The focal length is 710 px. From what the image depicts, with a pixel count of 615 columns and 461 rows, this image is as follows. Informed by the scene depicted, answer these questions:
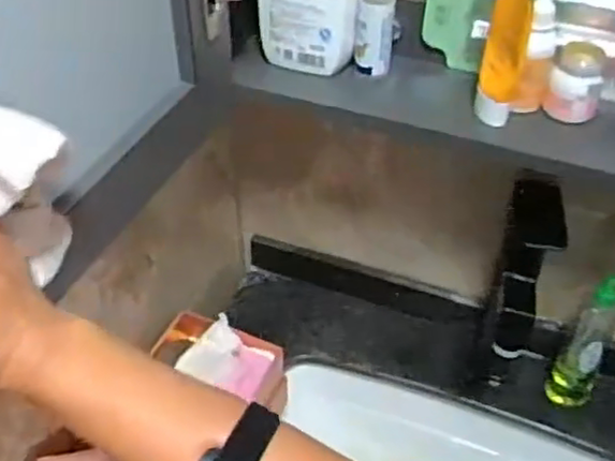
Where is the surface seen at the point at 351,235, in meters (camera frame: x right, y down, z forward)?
(0.057, 0.005, 0.921)

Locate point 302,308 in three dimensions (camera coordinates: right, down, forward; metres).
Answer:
(-0.007, 0.102, 0.956)

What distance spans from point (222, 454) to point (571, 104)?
39.9 cm

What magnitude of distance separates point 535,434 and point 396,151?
0.359 meters

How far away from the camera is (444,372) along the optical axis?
0.924 metres

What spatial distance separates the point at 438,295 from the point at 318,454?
1.730 feet

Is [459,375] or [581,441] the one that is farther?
[459,375]

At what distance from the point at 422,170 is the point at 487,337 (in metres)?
0.218

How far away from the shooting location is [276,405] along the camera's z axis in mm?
798

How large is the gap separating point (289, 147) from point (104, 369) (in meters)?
0.538

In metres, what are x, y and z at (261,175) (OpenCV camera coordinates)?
(-0.060, -0.072, 0.920)

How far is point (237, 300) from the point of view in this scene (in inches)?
38.08

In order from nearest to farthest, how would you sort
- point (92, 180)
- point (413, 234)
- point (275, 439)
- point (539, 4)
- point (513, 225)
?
point (275, 439), point (92, 180), point (539, 4), point (513, 225), point (413, 234)

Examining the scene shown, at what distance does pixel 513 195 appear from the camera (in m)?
0.748

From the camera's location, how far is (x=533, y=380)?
0.854 metres

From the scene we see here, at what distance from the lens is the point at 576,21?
0.673 m

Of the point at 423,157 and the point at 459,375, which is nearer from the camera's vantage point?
the point at 423,157

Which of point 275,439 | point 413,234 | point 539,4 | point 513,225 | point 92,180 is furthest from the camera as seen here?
point 413,234

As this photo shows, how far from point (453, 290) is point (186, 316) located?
12.66 inches

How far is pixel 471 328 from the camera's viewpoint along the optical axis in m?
0.885

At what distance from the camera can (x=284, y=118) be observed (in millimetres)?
877

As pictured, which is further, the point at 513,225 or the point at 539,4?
the point at 513,225

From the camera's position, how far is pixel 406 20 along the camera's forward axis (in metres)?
0.647
